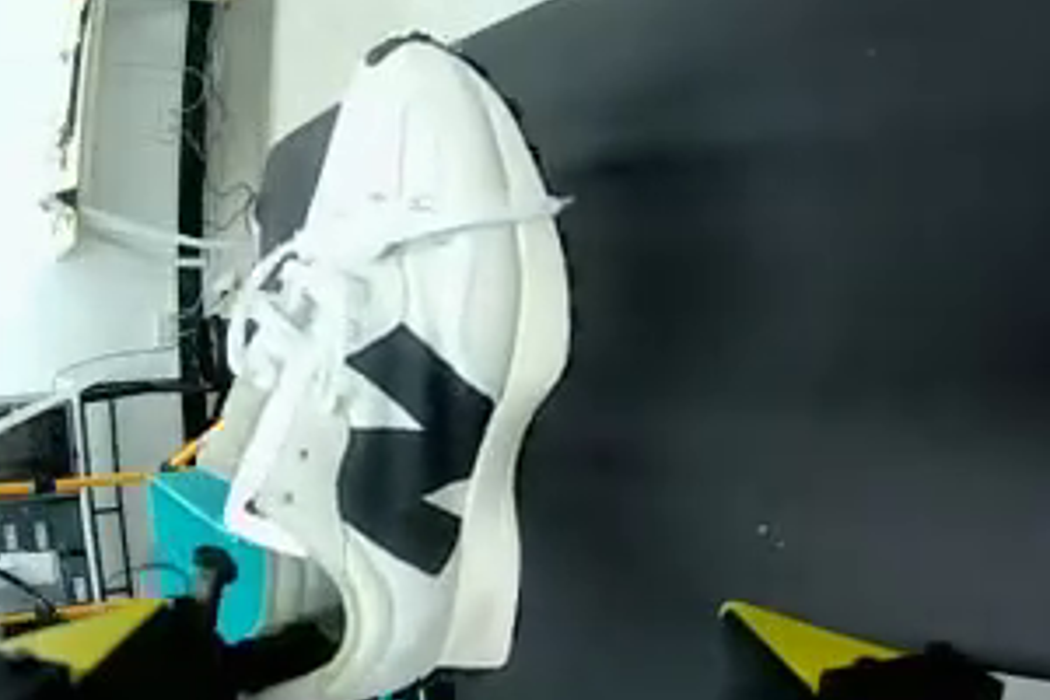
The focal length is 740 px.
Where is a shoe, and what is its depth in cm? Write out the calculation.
Position in the image: (400, 337)
Opposite edges: (236, 374), (558, 374)
Apparent size = 558 - 236 = 322 px
True size: about 12.7 cm
Depth = focal length * true size / apparent size = 740 * 12.7 / 322 = 29.2 cm
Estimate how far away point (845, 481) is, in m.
0.34
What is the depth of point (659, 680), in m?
0.44
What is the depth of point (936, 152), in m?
0.28
